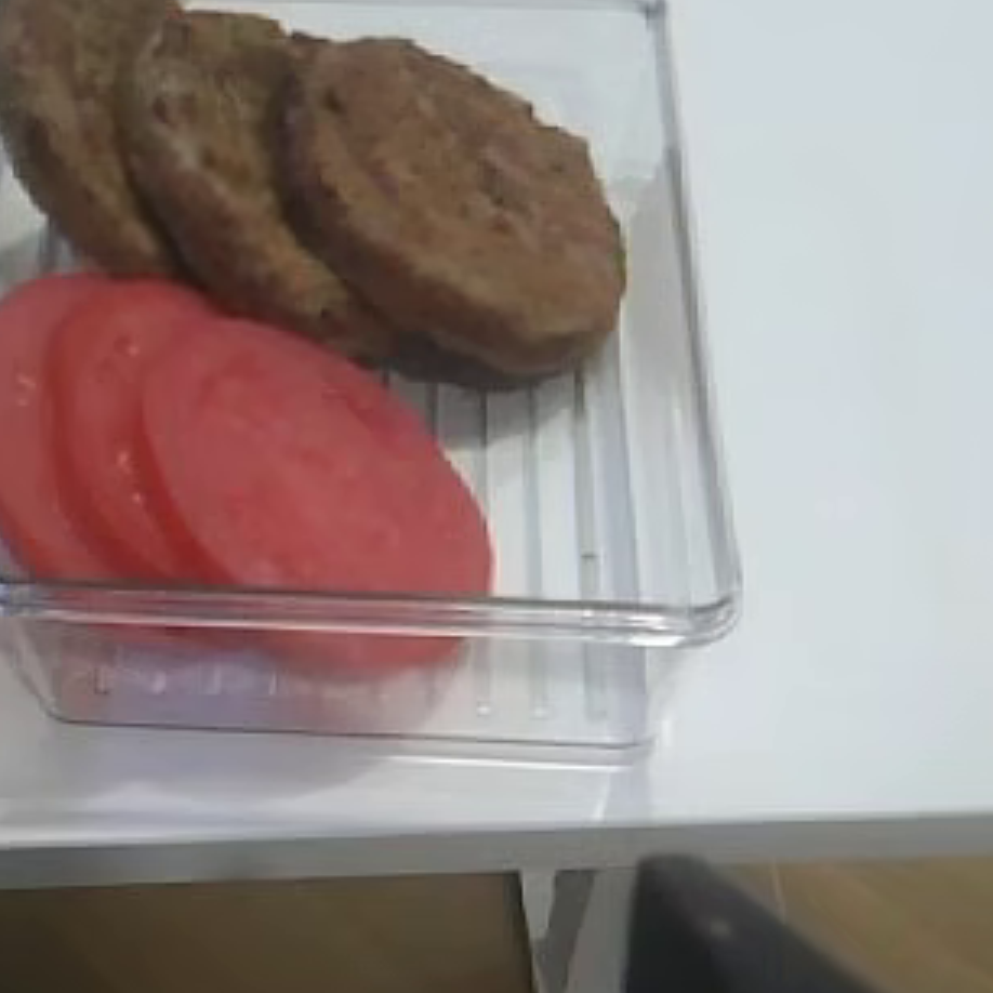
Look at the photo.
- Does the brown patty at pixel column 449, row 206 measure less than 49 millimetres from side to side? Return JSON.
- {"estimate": false}
